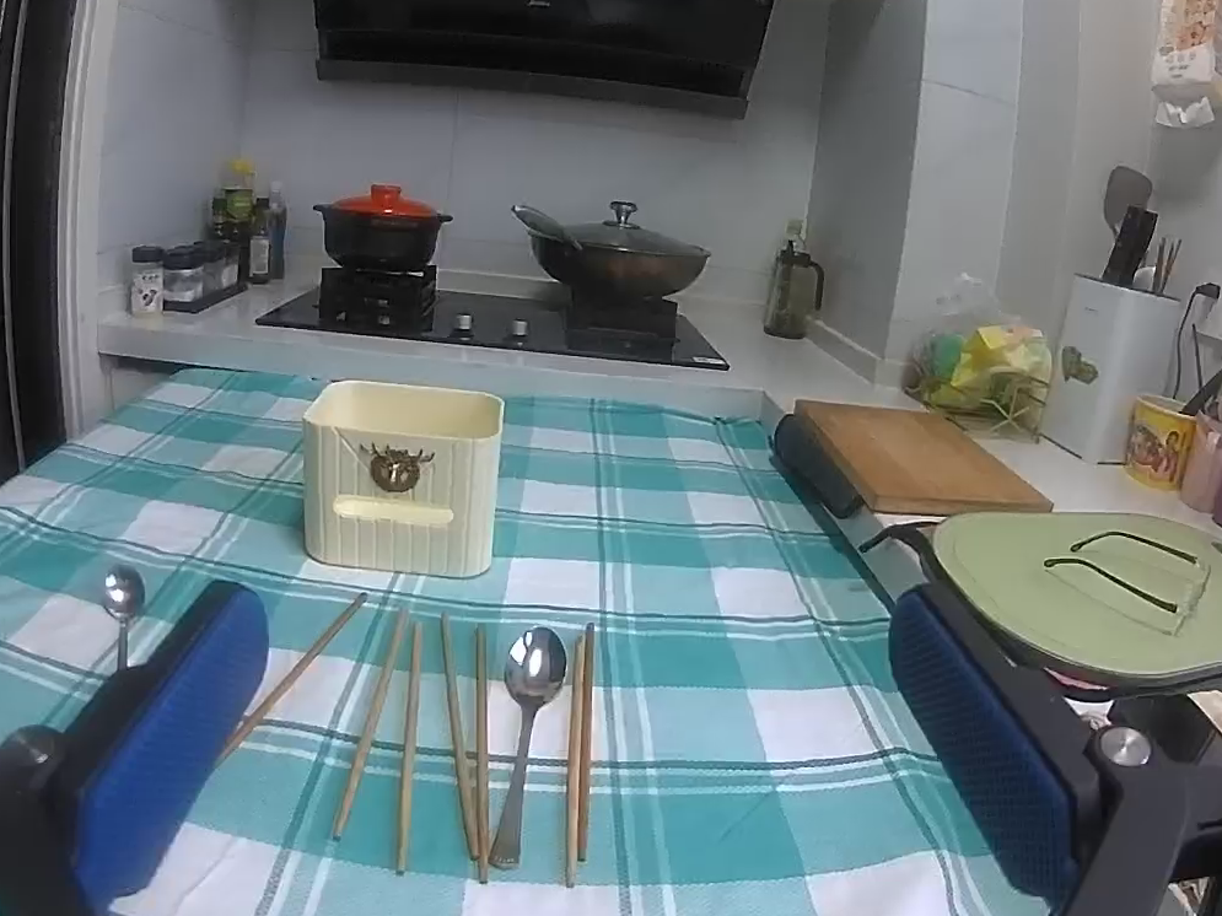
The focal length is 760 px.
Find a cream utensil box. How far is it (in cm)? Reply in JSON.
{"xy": [400, 467], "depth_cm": 55.9}
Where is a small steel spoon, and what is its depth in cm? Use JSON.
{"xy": [537, 661], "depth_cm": 46.5}
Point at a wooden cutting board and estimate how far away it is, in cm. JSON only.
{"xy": [905, 462], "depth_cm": 72.7}
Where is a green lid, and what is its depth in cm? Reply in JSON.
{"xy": [1116, 599], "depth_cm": 45.7}
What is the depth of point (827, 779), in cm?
38.8
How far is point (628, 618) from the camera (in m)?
0.558
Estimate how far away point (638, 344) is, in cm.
121.8
